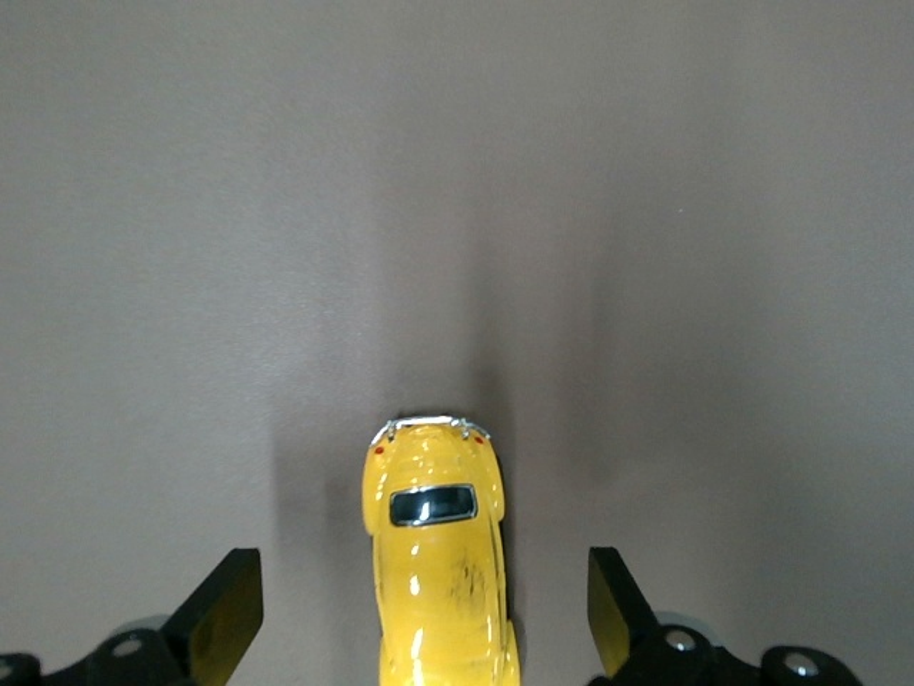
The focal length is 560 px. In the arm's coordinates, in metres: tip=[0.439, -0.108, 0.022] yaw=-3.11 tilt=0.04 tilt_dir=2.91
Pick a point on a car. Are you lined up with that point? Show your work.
Car: at (436, 558)
Spot straight below the gripper: (426, 558)
Offset right in the picture ≈ 0.003 m
Offset up in the picture ≈ 0.003 m
Picture right, in the arm's axes = (cos(yaw), sin(yaw)) = (cos(-3.11), sin(-3.11)) = (-1.000, -0.032)
Picture up, in the arm's axes = (-sin(yaw), cos(yaw)) = (0.032, -1.000)
Move = offset right × picture right + offset up × picture up = 0.003 × (-1.000, -0.032) + 0.003 × (0.032, -1.000) = (-0.003, -0.003) m
Goal = tip + move = (0.439, -0.108) + (-0.003, -0.003) = (0.436, -0.111) m
Length of the move = √((-0.003)² + (-0.003)²) = 0.004 m
Lined up (within 0.02 m)? 0.004 < 0.02, so yes
